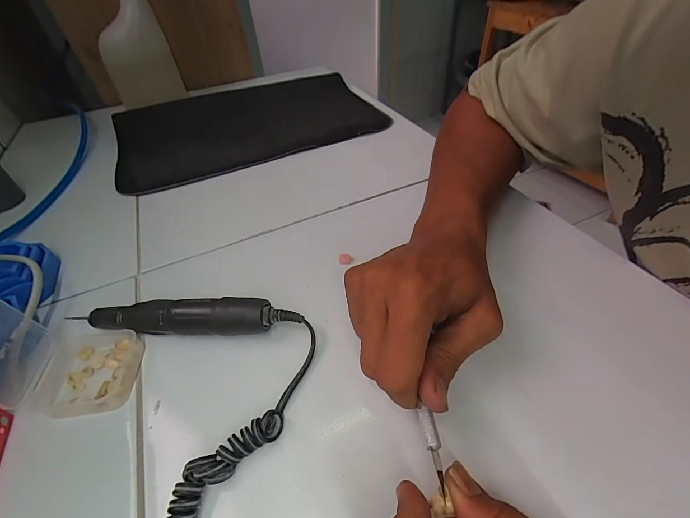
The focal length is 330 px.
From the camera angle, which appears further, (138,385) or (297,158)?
(297,158)

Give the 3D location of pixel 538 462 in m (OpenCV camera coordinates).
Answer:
(0.111, 0.117, 0.191)

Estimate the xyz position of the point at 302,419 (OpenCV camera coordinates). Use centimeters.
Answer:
(-2.8, 10.4, 21.6)

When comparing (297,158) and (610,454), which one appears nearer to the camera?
(610,454)

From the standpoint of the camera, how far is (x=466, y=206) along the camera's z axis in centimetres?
25.9

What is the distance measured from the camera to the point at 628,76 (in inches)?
7.82

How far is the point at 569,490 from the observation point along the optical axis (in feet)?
0.593

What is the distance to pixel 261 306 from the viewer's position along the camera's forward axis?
9.98 inches

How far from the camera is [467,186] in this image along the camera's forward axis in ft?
0.922

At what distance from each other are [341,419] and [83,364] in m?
0.197

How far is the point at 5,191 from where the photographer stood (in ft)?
1.298

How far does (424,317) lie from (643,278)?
0.234m

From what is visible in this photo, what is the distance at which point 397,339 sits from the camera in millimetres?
183

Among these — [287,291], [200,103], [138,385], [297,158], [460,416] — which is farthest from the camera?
[200,103]

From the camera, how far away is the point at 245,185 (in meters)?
0.445

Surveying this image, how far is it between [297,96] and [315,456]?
0.585 meters

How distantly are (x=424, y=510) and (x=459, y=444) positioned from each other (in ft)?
0.211

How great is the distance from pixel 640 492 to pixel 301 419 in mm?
191

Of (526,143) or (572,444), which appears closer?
(572,444)

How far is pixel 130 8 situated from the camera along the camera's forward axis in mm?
457

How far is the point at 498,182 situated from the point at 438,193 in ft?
0.210

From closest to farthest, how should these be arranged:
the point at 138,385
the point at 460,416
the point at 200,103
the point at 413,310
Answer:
the point at 413,310, the point at 460,416, the point at 138,385, the point at 200,103

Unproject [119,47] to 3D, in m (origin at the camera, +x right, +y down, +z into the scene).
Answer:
(-0.326, -0.306, 0.481)
